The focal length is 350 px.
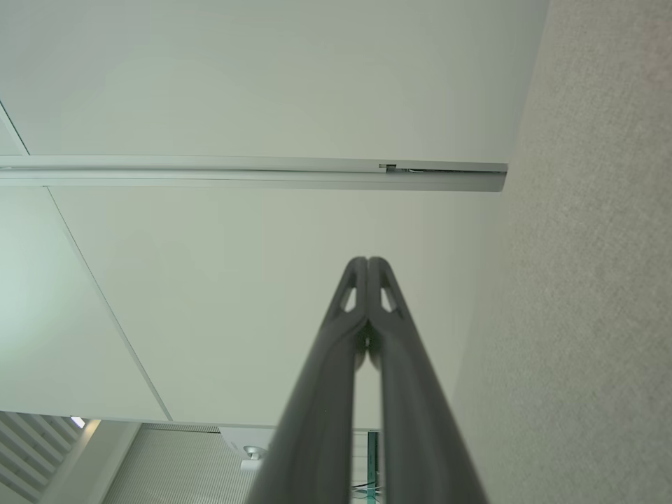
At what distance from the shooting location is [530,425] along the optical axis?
276 millimetres

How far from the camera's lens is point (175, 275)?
944 millimetres

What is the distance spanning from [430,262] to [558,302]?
1.938 feet

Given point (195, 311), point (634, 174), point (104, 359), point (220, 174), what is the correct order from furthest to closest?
point (104, 359) → point (195, 311) → point (220, 174) → point (634, 174)

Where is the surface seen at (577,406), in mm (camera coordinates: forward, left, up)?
(210, -160, -103)

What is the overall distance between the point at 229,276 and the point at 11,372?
3.297 ft

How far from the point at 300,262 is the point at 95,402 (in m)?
1.08

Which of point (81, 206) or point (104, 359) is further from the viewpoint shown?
point (104, 359)

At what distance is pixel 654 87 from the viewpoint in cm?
14.9

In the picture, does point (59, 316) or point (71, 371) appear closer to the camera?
point (59, 316)

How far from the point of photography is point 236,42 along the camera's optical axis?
0.60 metres

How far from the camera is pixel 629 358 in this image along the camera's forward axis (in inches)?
6.50

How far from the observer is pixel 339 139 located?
679 millimetres

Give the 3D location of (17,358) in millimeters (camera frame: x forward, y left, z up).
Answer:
(1218, 1073, -361)

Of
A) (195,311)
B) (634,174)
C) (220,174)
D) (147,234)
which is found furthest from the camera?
(195,311)

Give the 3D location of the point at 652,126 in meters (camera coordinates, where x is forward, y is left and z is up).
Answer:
(0.151, -0.158, 0.063)

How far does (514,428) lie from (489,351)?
0.10 metres

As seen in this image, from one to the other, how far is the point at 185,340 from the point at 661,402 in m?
1.15

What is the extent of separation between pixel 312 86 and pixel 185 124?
26.8 cm

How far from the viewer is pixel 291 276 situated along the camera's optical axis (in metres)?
0.91

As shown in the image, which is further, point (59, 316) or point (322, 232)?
point (59, 316)

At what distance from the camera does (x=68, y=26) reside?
24.08 inches

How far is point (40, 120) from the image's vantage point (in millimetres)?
722
